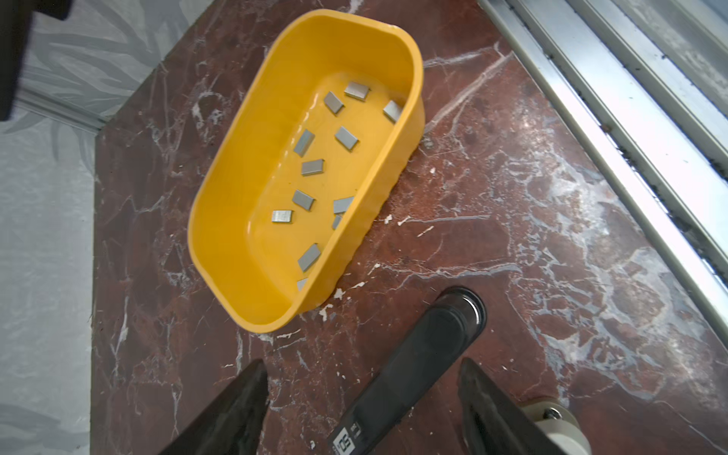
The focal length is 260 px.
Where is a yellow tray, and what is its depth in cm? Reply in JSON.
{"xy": [332, 49], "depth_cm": 25.3}
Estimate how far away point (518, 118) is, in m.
0.20
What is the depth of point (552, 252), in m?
0.18
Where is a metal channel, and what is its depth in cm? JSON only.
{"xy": [542, 73], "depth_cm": 19.7}
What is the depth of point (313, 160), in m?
0.28
